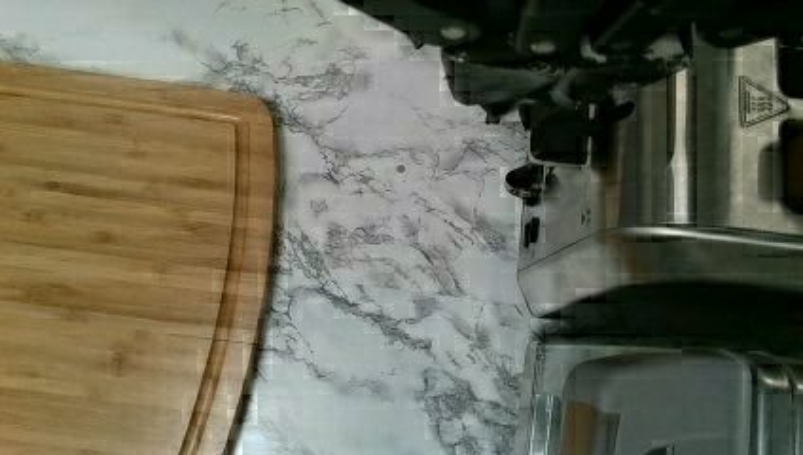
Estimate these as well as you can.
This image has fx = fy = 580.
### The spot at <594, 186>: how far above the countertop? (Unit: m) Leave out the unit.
0.145

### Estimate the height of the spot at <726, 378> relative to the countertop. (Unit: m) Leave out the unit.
0.211

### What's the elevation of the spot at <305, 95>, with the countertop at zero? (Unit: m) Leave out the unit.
0.000

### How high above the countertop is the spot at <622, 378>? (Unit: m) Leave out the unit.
0.217

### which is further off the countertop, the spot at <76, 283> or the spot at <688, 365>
spot at <688, 365>

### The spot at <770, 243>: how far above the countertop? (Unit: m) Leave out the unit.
0.180

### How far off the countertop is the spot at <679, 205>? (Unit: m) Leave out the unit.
0.175

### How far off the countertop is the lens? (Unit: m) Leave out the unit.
0.398

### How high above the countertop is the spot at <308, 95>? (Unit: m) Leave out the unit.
0.000

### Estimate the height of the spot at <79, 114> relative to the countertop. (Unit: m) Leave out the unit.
0.019

